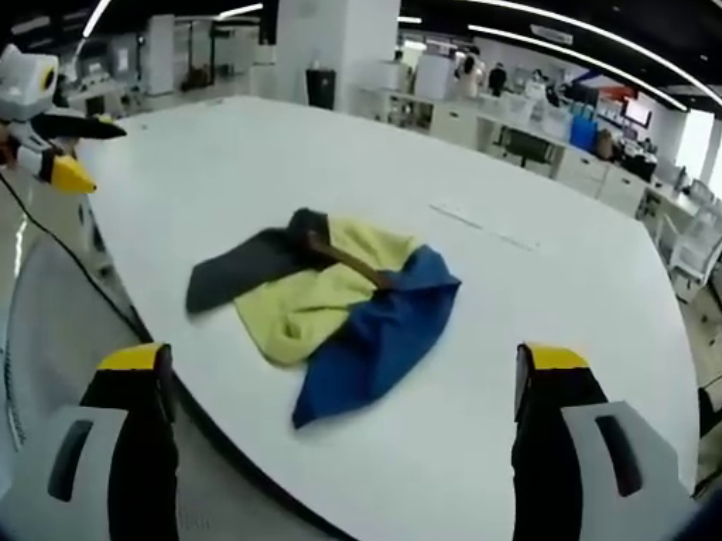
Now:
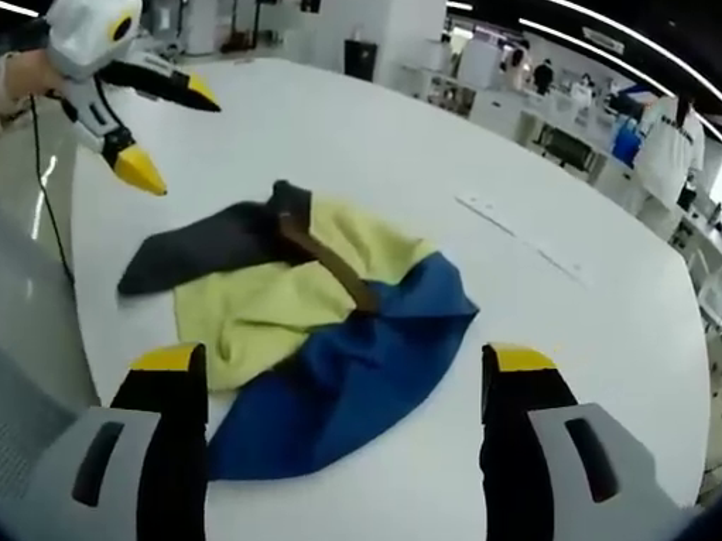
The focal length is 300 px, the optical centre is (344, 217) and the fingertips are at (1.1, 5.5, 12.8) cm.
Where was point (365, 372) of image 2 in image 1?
[393, 328]
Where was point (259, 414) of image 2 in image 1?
[329, 369]
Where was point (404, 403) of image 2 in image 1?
[423, 345]
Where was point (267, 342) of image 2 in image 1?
[324, 319]
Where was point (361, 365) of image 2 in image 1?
[389, 324]
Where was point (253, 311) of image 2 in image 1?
[306, 301]
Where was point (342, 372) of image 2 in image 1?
[379, 330]
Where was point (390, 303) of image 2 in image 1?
[399, 282]
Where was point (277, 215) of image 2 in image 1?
[306, 234]
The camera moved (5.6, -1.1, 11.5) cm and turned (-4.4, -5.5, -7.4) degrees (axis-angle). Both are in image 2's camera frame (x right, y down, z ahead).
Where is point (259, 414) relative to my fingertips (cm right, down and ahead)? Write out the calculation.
Same point in image 1: (329, 369)
Lens distortion: too large to triangulate
Depth ≈ 18.0 cm
Right of the camera ≈ -6.3 cm
Down from the camera ≈ 14.6 cm
Offset = (right, down, depth) - fingertips = (-6.3, 14.6, 18.0) - (1.1, 5.5, 12.8) = (-7.4, 9.1, 5.2) cm
Between the fingers? no
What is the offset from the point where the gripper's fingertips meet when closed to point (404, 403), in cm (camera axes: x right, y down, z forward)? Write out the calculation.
Same point in image 1: (423, 345)
Lens distortion: too large to triangulate
Depth ≈ 19.7 cm
Right of the camera ≈ 4.7 cm
Down from the camera ≈ 14.5 cm
Offset = (right, down, depth) - fingertips = (4.7, 14.5, 19.7) - (1.1, 5.5, 12.8) = (3.6, 9.0, 6.9) cm
Between the fingers? no
